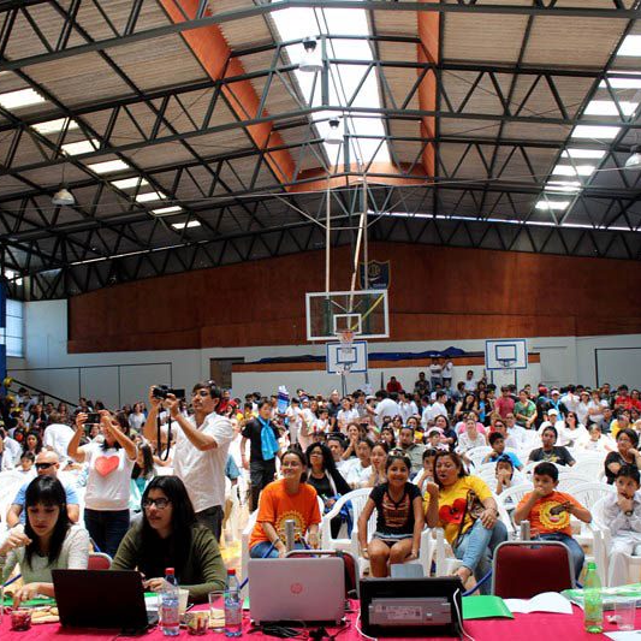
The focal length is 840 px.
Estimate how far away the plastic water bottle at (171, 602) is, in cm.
334.6
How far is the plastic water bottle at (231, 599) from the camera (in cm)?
331.2
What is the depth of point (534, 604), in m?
3.52
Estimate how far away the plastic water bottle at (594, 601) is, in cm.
321.1
